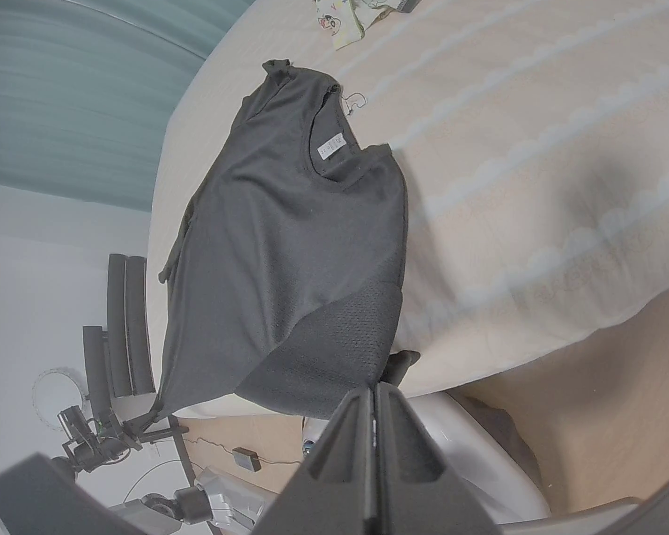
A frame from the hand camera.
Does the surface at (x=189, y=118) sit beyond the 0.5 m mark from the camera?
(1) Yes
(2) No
(1) Yes

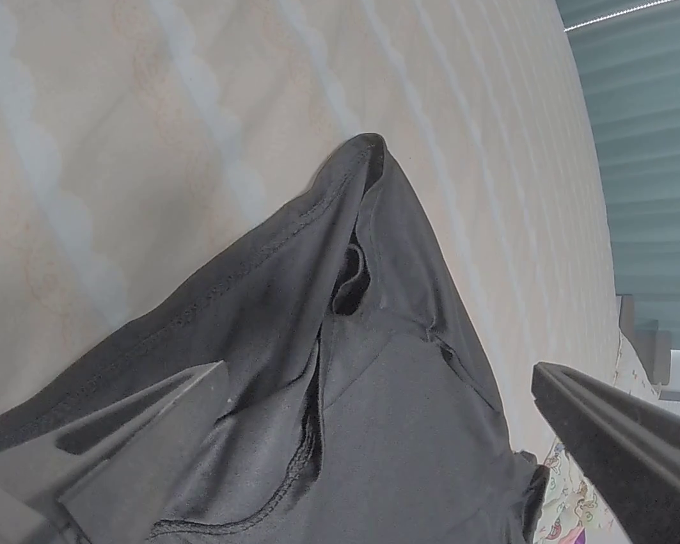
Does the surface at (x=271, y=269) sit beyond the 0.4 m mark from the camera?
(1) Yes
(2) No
(2) No

